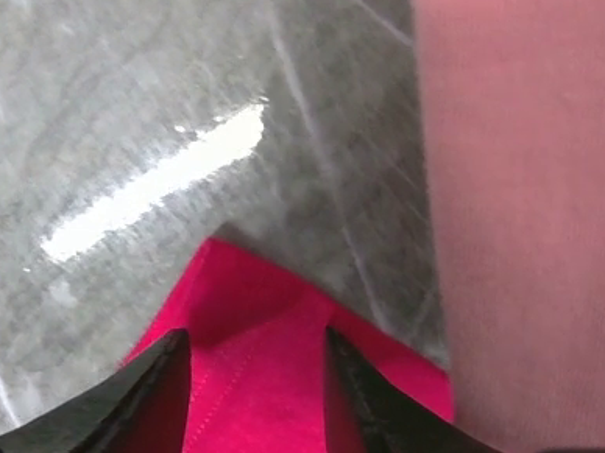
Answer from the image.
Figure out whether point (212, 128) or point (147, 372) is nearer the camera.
Pretty sure it's point (147, 372).

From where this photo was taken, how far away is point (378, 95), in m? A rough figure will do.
0.13 metres or so.

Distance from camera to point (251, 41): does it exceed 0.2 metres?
no

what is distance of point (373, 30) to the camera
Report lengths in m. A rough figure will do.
Close to 0.12 metres.

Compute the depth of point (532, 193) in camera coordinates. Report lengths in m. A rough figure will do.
Looks like 0.08 metres.

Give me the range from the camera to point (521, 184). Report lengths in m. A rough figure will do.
0.08 metres.

